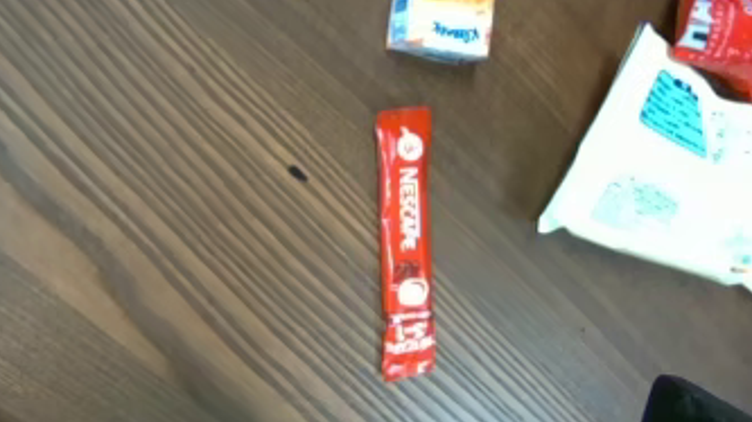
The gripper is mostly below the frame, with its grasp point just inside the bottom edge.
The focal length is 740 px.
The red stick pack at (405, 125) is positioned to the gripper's right.
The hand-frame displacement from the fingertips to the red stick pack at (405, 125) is 2.9 inches to the right, 3.7 inches down and 12.2 inches forward.
